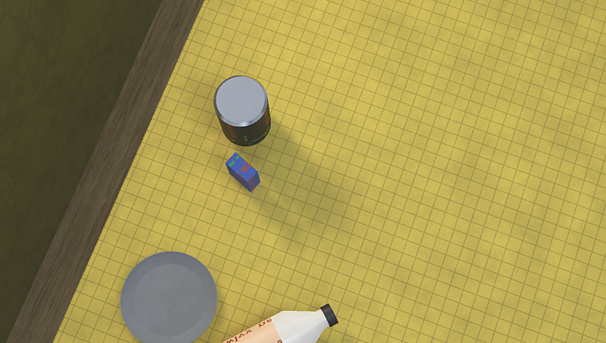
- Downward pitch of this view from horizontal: 77°
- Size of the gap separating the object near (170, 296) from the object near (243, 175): 123 mm
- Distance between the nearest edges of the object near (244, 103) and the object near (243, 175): 26 mm
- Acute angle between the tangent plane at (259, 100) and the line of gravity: 90°
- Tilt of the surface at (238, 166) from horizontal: 0°
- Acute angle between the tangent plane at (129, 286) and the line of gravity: 66°
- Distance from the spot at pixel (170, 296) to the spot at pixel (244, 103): 294 mm
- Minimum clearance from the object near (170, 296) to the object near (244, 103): 176 mm
